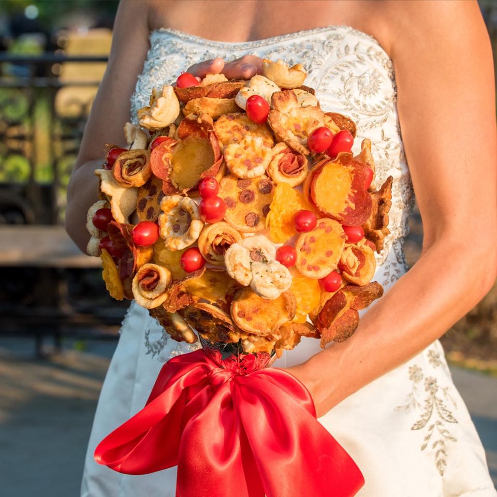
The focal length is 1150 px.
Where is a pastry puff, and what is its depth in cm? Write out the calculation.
Pixel: (179, 222)
Edge pixels: (178, 195), (180, 249)
Span in pixels = sqrt((180 - 178)**2 + (249 - 195)**2) = 54 px
Actual span ~ 6.2 cm
Distance = focal length * actual span / span in pixels = 1150 * 6.2 / 54 = 132.0 cm
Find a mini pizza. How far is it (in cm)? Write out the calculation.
Pixel: (342, 190)
Edge pixels: (326, 159), (359, 225)
Span in pixels = sqrt((359 - 326)**2 + (225 - 159)**2) = 74 px
Actual span ~ 8.5 cm
Distance = focal length * actual span / span in pixels = 1150 * 8.5 / 74 = 132.1 cm
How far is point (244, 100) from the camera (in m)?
1.333
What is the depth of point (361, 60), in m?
1.663
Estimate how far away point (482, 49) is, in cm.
160.0
